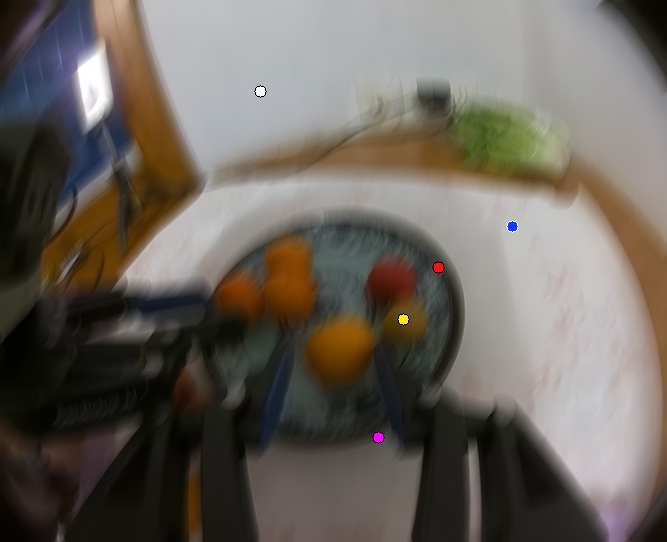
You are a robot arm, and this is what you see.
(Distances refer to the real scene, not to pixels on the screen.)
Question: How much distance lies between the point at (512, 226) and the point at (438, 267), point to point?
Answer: 11.4cm.

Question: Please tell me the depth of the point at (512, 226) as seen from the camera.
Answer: 19.9cm.

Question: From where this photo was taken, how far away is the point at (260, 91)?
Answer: 34.9cm.

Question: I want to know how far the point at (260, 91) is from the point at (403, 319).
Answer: 44.7cm.

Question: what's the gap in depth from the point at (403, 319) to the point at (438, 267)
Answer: 3.1cm.

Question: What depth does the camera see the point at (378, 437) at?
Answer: 11.7cm.

